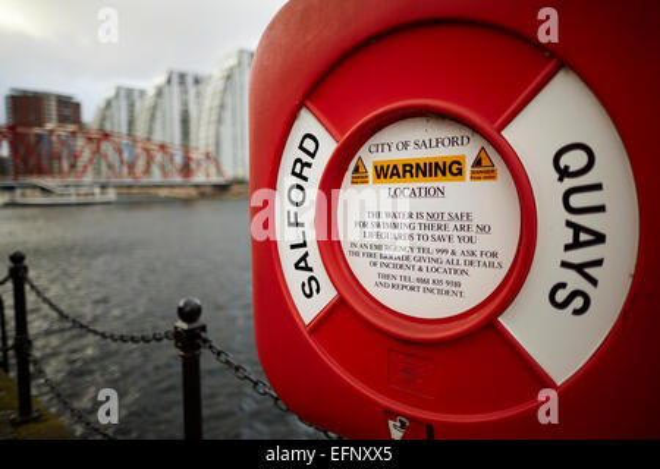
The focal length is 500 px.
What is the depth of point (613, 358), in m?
0.915
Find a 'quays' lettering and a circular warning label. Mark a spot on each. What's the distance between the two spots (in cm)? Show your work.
'quays' lettering: at (577, 230), depth ≈ 93.9 cm
Circular warning label: at (429, 217), depth ≈ 107.3 cm
Offset in the image plane ≈ 25.1 cm
Depth offset = 107.3 − 93.9 = 13.4 cm
Total distance = √(offset in the image plane² + depth offset²) = √(25.1² + 13.4²) = 28.5 cm
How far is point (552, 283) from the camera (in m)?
0.963
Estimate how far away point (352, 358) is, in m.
1.133
